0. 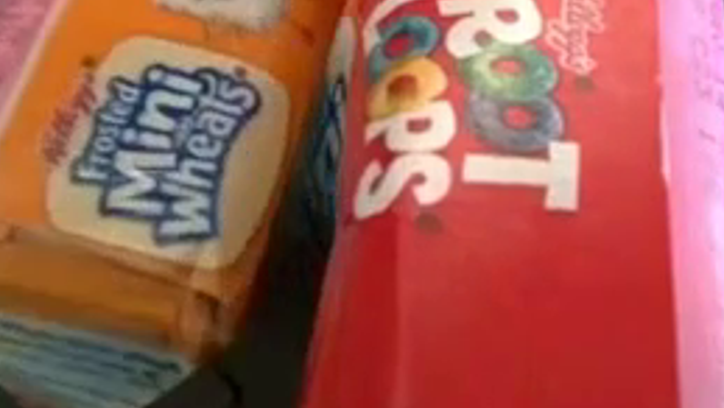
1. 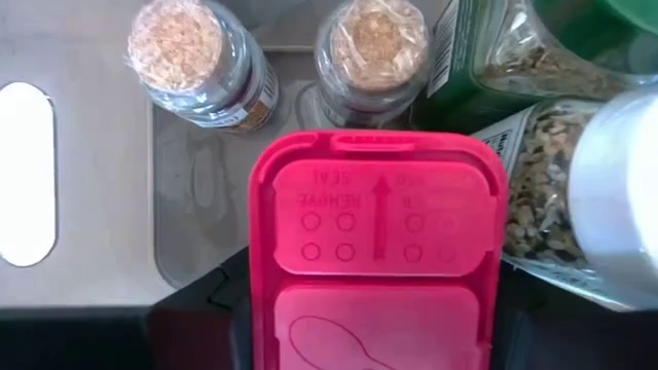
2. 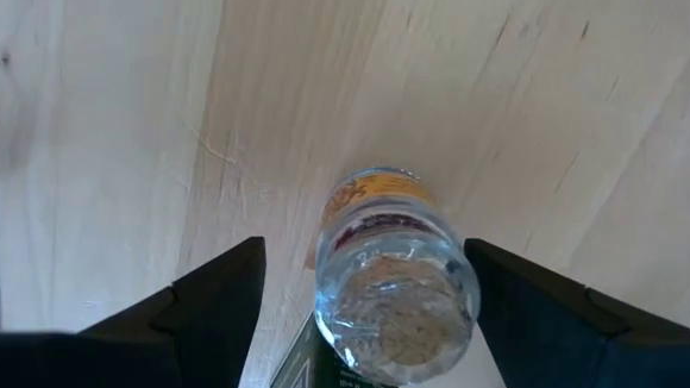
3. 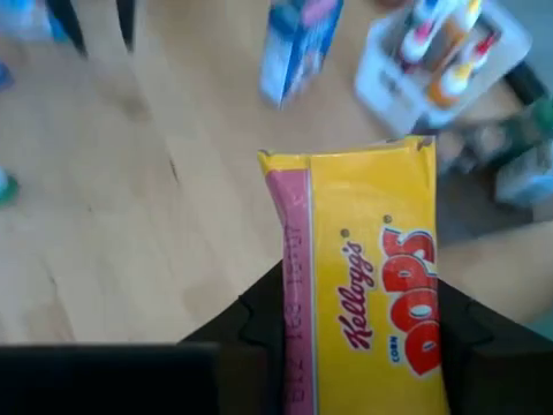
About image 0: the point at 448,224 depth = 6.6 centimeters
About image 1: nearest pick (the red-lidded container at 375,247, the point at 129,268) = The red-lidded container at 375,247
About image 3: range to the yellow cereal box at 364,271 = 6.8 centimeters
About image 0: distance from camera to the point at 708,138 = 7.1 centimeters
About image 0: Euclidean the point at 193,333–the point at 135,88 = 2.5 centimeters
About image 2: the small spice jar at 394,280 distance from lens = 8.0 centimeters
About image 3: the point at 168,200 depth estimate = 39.5 centimeters
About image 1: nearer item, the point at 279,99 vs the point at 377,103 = The point at 377,103
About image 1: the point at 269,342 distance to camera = 6.7 centimeters
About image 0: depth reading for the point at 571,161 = 6.8 centimeters
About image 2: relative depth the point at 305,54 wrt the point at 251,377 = -4.6 centimeters
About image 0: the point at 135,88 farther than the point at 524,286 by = 2.5 centimeters
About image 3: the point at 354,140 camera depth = 45.0 centimeters
